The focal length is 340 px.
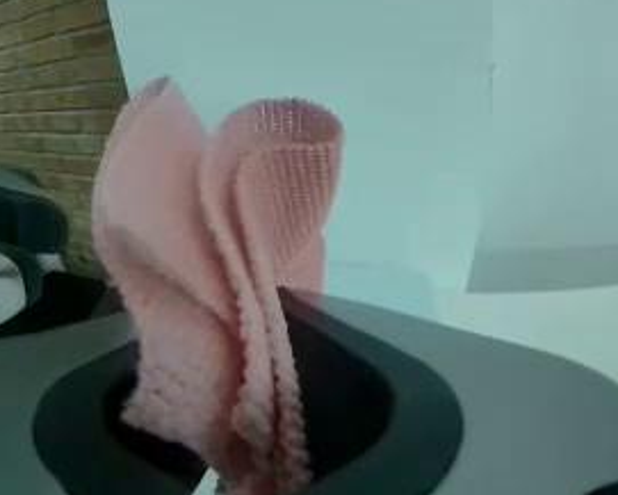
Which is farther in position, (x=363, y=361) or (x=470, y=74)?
(x=470, y=74)

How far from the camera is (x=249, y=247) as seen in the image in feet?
0.315

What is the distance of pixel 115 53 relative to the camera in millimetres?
507

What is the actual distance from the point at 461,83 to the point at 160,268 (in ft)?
0.943

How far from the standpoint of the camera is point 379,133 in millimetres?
315

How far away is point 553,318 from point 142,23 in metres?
0.572

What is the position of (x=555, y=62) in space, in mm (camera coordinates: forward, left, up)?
(379, -351, 222)

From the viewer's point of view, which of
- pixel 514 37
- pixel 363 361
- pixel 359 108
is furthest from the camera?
pixel 514 37

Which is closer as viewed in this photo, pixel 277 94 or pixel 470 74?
pixel 470 74

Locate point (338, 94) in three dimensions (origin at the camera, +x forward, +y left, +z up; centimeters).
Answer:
(29.8, -3.0, 13.9)

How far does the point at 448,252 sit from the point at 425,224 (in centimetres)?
4.6

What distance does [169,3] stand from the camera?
267 millimetres

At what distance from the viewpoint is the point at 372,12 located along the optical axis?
24.0 centimetres

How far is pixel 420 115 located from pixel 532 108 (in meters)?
0.266

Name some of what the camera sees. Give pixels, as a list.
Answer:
- cloth (217, 281)

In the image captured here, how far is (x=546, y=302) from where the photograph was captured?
39.6cm

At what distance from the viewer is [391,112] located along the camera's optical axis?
299 mm

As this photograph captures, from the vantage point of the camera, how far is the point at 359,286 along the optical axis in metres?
0.420
